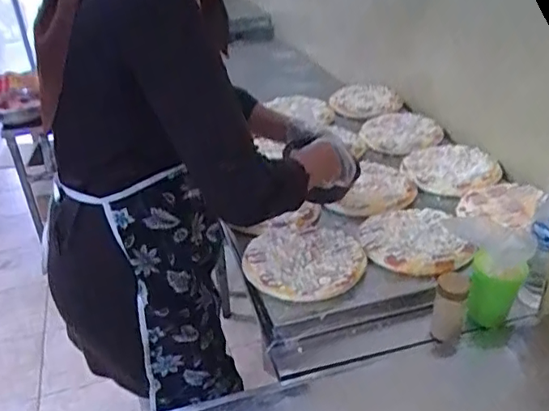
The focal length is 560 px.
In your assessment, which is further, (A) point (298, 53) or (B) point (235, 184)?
(A) point (298, 53)

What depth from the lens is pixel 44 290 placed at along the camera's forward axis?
2312mm

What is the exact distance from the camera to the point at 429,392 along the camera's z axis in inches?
32.68

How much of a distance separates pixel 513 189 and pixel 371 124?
43.4 cm

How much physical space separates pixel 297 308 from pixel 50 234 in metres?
0.437

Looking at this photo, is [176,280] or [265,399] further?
[176,280]

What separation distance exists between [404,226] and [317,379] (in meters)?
0.377

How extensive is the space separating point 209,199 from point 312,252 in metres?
0.209

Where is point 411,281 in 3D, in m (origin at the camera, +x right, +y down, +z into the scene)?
(0.229, 0.128, 0.939)

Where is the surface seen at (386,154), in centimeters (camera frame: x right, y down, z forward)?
(27.0, -12.4, 135.7)

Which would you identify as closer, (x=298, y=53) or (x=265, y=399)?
(x=265, y=399)

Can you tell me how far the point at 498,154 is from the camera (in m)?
1.316

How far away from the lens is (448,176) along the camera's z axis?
1216 mm

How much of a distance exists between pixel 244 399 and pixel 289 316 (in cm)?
16.4

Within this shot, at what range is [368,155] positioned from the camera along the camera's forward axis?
53.29 inches

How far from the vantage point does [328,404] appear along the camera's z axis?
75.9cm

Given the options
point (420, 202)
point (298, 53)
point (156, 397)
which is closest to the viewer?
point (156, 397)

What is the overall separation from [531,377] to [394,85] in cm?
104.6

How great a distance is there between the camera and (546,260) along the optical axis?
2.808ft

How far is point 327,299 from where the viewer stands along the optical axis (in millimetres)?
887

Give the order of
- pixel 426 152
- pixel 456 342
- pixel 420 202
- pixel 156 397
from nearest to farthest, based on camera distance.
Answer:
1. pixel 456 342
2. pixel 156 397
3. pixel 420 202
4. pixel 426 152

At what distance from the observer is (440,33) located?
1.506 m

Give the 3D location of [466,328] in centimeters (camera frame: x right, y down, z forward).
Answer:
(28.9, 18.6, 84.9)
